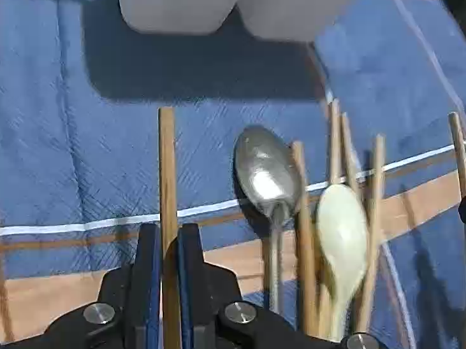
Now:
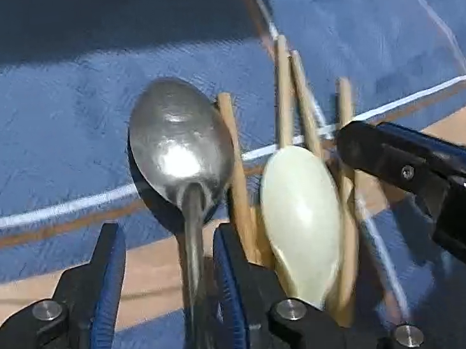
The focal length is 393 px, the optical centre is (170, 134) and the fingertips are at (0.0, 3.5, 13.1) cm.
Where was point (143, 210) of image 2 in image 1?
[241, 218]
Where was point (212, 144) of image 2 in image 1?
[289, 177]
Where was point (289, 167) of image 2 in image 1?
[336, 198]
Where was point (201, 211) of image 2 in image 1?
[281, 223]
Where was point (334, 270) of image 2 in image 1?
[361, 276]
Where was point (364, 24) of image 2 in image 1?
[394, 92]
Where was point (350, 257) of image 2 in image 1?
[372, 268]
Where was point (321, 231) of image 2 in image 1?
[355, 247]
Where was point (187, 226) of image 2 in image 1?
[271, 232]
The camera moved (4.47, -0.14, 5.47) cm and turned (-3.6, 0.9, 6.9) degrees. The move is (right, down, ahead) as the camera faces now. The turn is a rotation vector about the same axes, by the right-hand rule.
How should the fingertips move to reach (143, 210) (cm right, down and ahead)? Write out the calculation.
Match in image 1: (241, 218)
Lens distortion: small
Corrected for the turn = (241, 218) rotated by (3.6, -0.9, -6.9) degrees = (242, 184)
Shift in x = 242 − 143 = 99 px
Pixels from centre = 242 − 170 = 72 px
Depth = (focal length × move right − pixels from centre × move ahead) ÷ shift = (393 × 4.47 − 72 × 5.47) ÷ 99 = (1756.71 − 393.84) ÷ 99 = 1362.87 ÷ 99 = 13.8 cm
Right of the camera = (x − centre x) × depth ÷ focal length = (143 − 170) × 13.8 ÷ 393 = -0.9 cm
Down from the camera = (y − centre y) × depth ÷ focal length = (210 − 134) × 13.8 ÷ 393 = 2.7 cm
Offset = (right, down, depth) − fingertips = (-0.9, 2.7, 13.8) − (0.0, 3.5, 13.1) = (-0.9, -0.8, 0.7) cm
Between the fingers? maybe
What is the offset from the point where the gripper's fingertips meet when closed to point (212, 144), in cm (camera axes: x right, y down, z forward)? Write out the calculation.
Match in image 1: (289, 177)
Lens distortion: too large to triangulate
Depth by eye ≈ 14.3 cm
Right of the camera = (x − centre x) × depth ÷ focal length = (212 − 170) × 14.3 ÷ 393 = 1.5 cm
Down from the camera = (y − centre y) × depth ÷ focal length = (144 − 134) × 14.3 ÷ 393 = 0.4 cm
Offset = (right, down, depth) − fingertips = (1.5, 0.4, 14.3) − (0.0, 3.5, 13.1) = (1.5, -3.1, 1.2) cm
Between the fingers? no
